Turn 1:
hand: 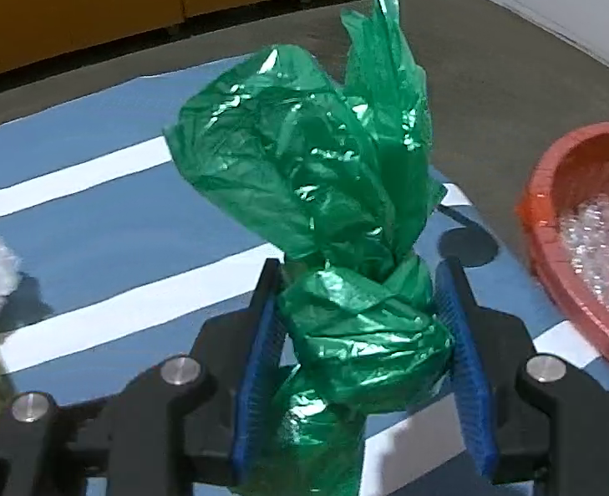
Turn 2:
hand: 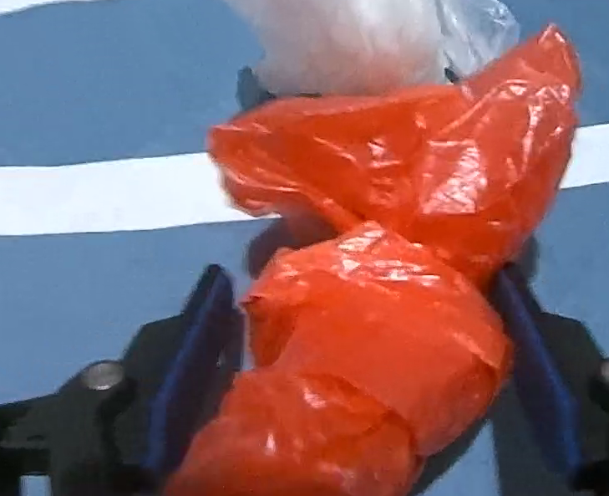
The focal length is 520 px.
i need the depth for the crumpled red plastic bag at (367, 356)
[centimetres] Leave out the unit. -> 8.4
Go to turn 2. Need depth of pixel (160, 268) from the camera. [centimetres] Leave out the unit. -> 14.7
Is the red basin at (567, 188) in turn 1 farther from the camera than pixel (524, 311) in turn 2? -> yep
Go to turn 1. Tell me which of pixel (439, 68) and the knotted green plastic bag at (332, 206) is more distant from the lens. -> pixel (439, 68)
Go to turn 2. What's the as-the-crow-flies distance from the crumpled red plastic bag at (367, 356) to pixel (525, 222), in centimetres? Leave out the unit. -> 4.8
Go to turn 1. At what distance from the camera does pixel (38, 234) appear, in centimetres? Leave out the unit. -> 30.5
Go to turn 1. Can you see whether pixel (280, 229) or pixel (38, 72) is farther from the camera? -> pixel (38, 72)
